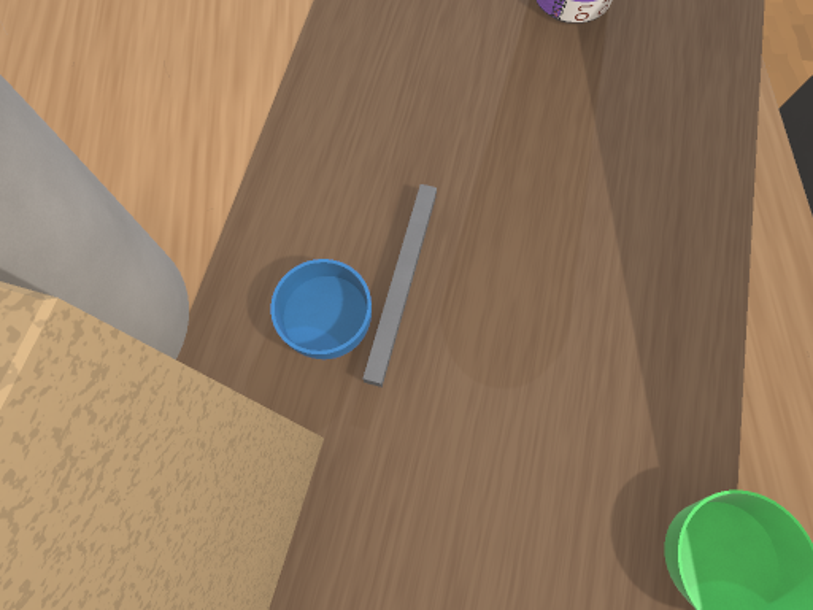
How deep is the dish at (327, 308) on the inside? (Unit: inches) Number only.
0.7
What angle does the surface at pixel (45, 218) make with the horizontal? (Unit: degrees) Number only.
89
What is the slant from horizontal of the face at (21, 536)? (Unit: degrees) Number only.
90
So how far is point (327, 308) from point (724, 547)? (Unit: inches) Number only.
8.9
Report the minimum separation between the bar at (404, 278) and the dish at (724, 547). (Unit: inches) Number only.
6.0
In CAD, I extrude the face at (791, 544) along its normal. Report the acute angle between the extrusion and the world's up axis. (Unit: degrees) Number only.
77
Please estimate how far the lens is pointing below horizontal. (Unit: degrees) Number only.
72
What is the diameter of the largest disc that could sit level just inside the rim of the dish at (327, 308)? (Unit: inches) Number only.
1.9
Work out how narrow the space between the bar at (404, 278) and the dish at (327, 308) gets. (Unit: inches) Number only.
0.2
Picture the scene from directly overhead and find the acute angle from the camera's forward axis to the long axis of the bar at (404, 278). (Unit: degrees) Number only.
14
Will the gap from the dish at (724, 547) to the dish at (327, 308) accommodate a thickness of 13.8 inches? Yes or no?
No
